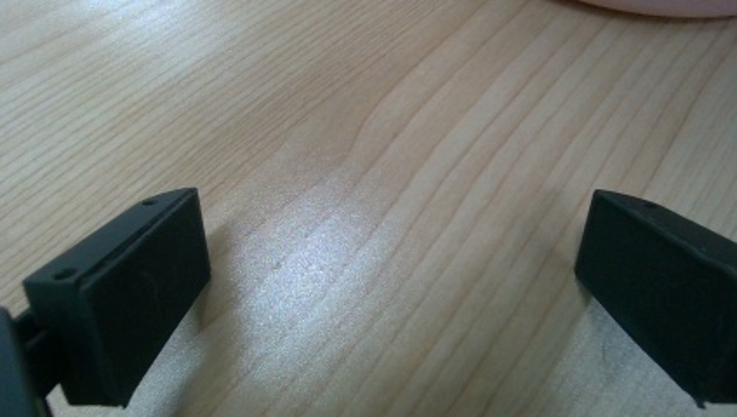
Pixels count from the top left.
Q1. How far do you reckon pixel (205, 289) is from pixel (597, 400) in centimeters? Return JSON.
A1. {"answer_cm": 10.2}

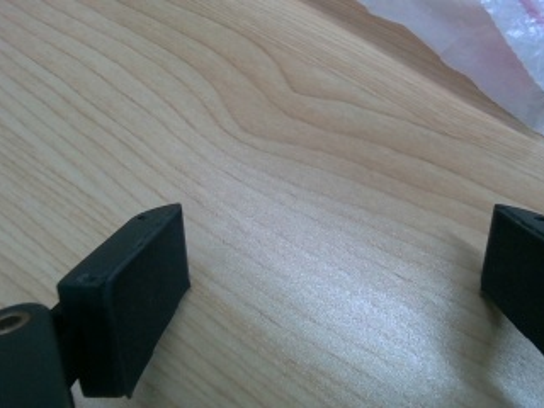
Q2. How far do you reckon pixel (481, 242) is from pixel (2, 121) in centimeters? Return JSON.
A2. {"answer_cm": 16.7}

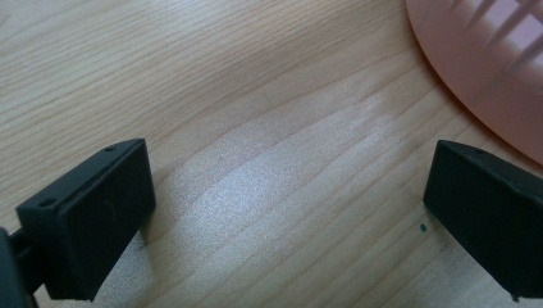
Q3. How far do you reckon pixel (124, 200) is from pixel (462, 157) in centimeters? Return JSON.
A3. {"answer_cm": 9.2}

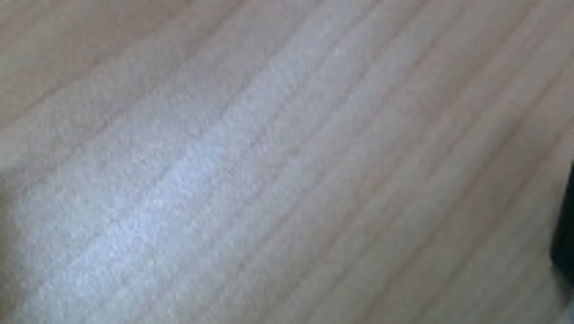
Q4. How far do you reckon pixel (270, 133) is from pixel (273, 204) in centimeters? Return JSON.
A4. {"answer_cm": 1.3}

